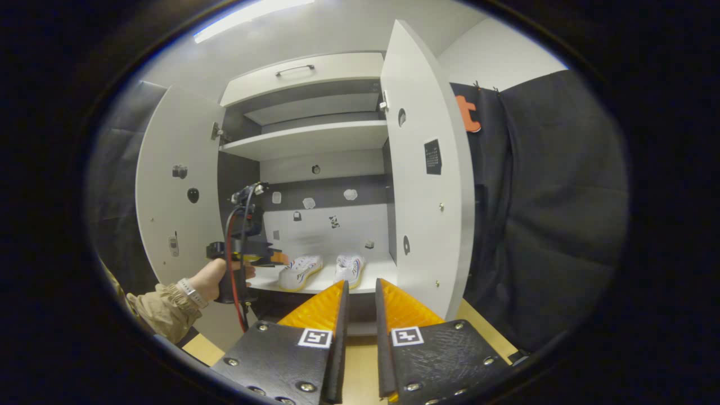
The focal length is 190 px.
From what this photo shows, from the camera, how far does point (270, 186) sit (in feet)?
2.23

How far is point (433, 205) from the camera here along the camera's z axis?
0.20 metres

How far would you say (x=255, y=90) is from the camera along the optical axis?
0.36 m

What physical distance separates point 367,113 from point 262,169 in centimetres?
51.2

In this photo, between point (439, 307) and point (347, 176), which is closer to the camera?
point (439, 307)

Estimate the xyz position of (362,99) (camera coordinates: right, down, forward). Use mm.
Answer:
(3, -423, 527)

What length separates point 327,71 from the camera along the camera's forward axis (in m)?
0.37

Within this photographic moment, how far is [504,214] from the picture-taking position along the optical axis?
77.7 cm

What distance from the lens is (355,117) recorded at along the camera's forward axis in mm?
651

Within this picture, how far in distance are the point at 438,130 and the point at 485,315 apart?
1414 mm

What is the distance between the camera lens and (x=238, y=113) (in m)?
0.45

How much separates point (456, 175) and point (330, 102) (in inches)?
23.02

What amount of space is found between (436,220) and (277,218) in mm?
661

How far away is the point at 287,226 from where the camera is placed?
2.273 feet

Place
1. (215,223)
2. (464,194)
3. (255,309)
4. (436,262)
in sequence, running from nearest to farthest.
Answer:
(464,194) → (436,262) → (215,223) → (255,309)

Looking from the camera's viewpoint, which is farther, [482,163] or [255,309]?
[482,163]

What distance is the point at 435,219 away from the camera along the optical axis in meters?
0.19

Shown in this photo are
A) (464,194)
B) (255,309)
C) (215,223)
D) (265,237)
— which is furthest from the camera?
(265,237)

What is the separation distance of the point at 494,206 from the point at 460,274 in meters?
0.88

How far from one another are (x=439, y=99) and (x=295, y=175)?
0.64m

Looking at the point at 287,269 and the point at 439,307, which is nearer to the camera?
the point at 439,307

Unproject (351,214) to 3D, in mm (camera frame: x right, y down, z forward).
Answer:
(-38, 31, 695)

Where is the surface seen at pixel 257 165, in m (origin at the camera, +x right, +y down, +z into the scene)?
(-0.434, -0.195, 0.646)
